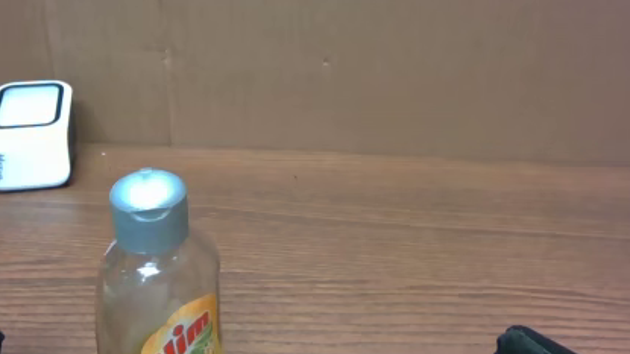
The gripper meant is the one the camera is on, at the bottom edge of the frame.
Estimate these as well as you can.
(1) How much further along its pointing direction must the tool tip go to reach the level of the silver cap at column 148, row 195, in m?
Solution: approx. 0.100 m
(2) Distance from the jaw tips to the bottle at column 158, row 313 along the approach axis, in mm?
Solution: approx. 89 mm
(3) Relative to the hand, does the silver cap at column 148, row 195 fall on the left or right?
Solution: left
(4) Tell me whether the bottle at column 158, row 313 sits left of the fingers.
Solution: yep
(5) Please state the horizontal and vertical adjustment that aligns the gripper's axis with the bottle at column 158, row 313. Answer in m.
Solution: left 0.043 m, then down 0.069 m
